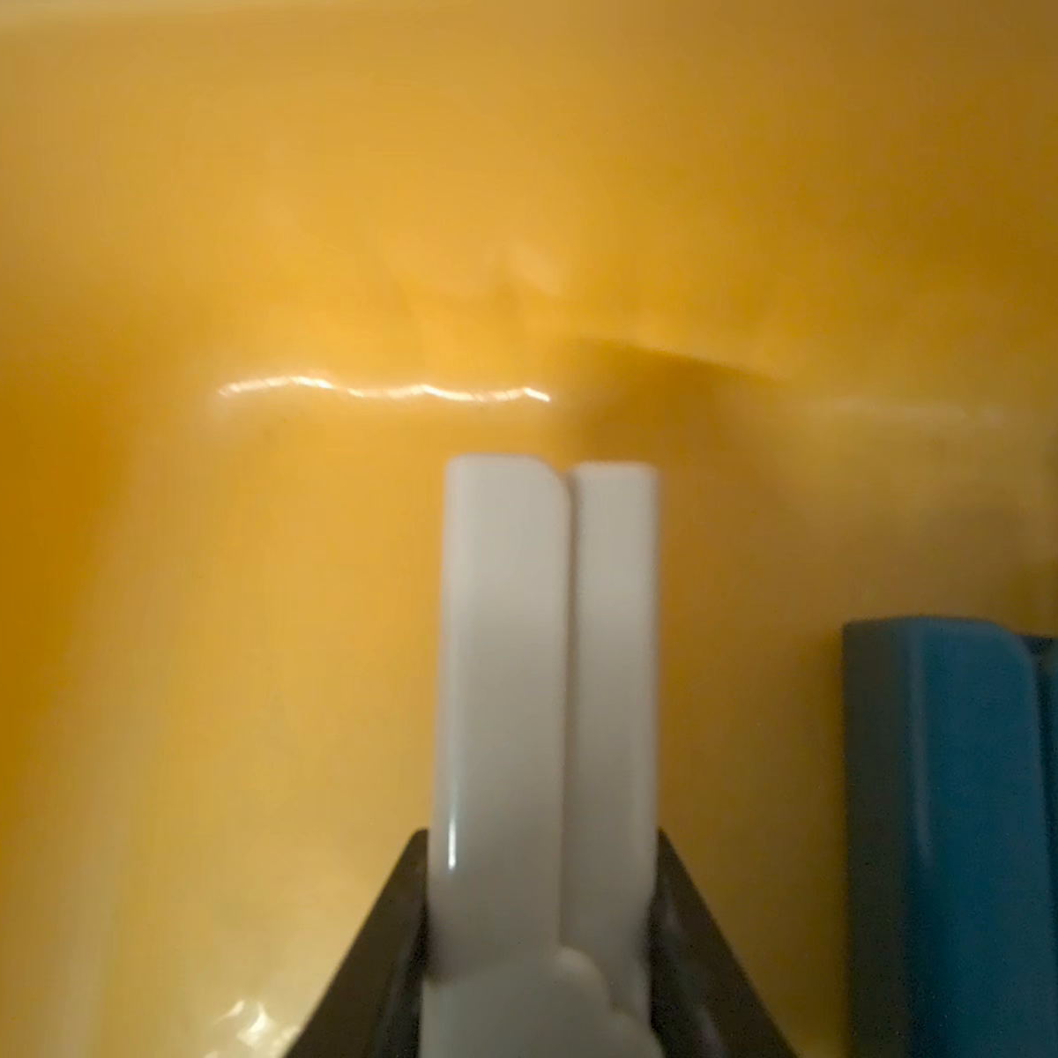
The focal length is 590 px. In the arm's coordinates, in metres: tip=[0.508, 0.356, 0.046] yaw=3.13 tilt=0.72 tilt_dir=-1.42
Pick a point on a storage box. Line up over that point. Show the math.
Storage box: at (70, 458)
Spot straight below the gripper: (544, 864)
Offset right in the image ≈ -0.088 m
Offset up in the image ≈ 0.064 m
Image right, in the arm's axes = (cos(yaw), sin(yaw)) = (cos(3.13), sin(3.13)) = (-1.000, 0.012)
Image up, in the arm's axes = (-sin(yaw), cos(yaw)) = (-0.012, -1.000)
Move = offset right × image right + offset up × image up = -0.088 × (-1.000, 0.012) + 0.064 × (-0.012, -1.000) = (0.087, -0.065) m
Goal = tip + move = (0.508, 0.356) + (0.087, -0.065) = (0.595, 0.291) m
Distance to move = √(0.087² + (-0.065)²) = 0.109 m
Already lined up (within 0.02 m)? 0.109 ≥ 0.02, so no
